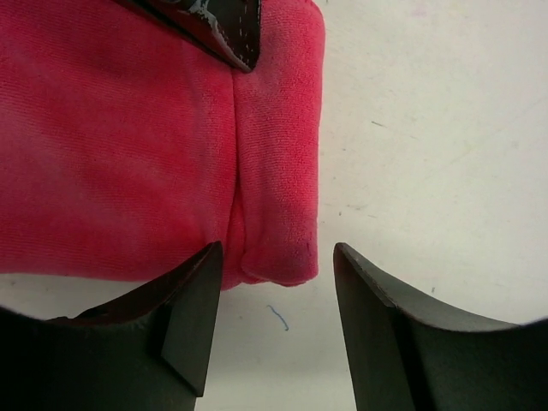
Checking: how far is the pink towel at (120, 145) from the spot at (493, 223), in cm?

29.6

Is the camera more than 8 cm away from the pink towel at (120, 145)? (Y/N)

Y

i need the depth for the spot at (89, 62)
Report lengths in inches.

5.8

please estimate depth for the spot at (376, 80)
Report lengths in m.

0.224

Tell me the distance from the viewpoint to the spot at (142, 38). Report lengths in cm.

15.3

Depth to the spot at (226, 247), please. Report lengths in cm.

17.4

